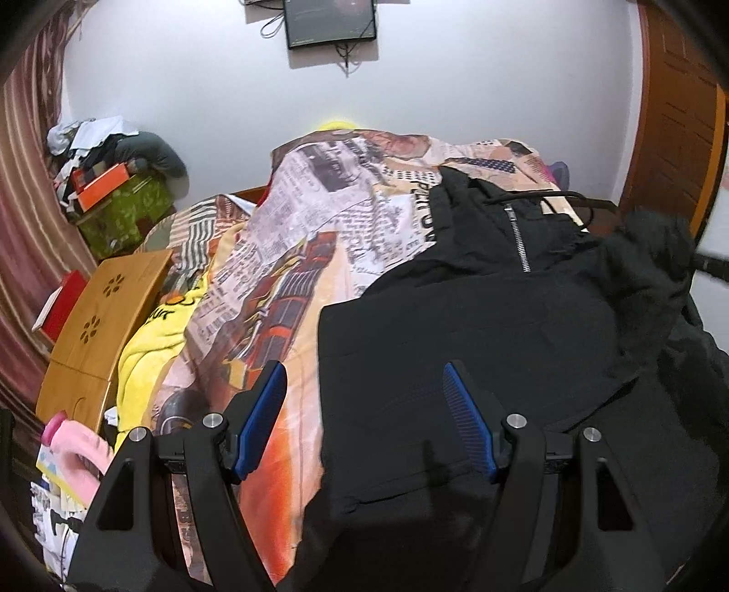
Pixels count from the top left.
Based on this photo, what's the distance between the newspaper-collage print bedsheet located at x=291, y=237 and the yellow blanket located at x=151, y=345 in inches?
Answer:
Around 11.4 inches.
What depth does the camera see the yellow blanket located at x=151, y=345 at in inches?
Answer:
It's roughly 10.9 inches from the lens.
Let me know the depth of the newspaper-collage print bedsheet located at x=291, y=237. Use inches.
Answer:
Depth: 18.3 inches.
Not the pixel distance, the real one: how far is the point at x=339, y=281 from the point at x=577, y=121 in inches?
Answer:
Approximately 73.4 inches.
Is the point at x=369, y=119 in excess of 30 inches from the lens?
Answer:
yes
